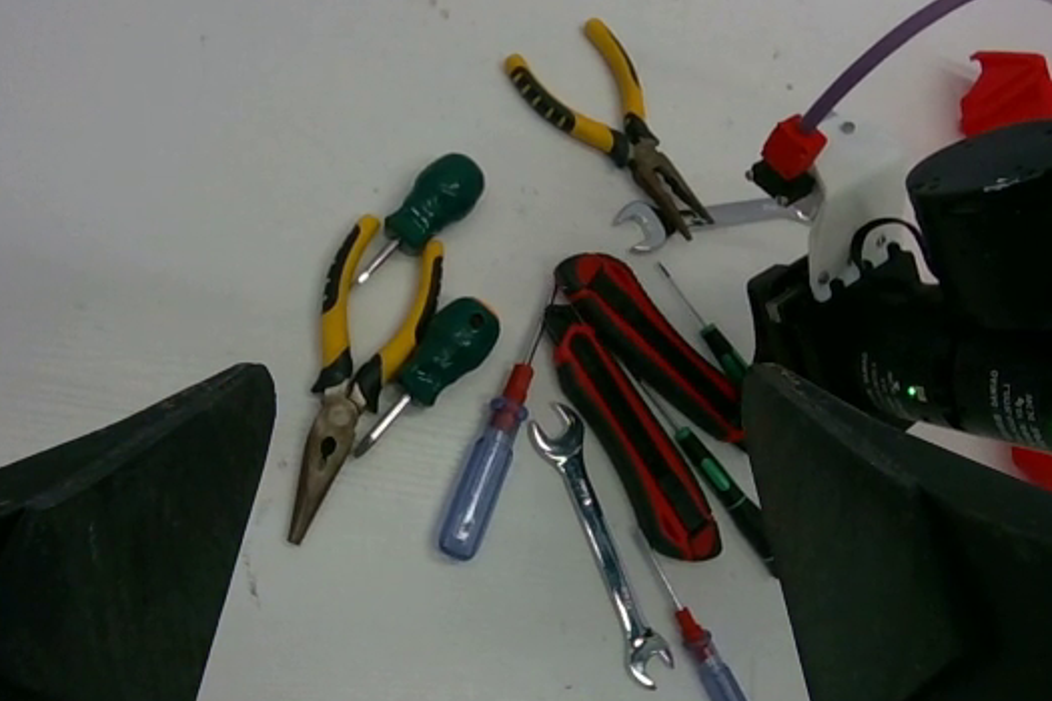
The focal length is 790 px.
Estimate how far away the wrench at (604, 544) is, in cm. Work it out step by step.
True span ≈ 12.0 cm
Edges: (558, 435), (651, 656)
Span in the image = √((651 − 558)² + (656 − 435)²) = 240 px
Depth = focal length × true span / span in the image = 790 × 12.0 / 240 = 39.5 cm
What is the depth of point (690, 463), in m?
0.438
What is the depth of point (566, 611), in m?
0.388
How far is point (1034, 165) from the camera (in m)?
0.236
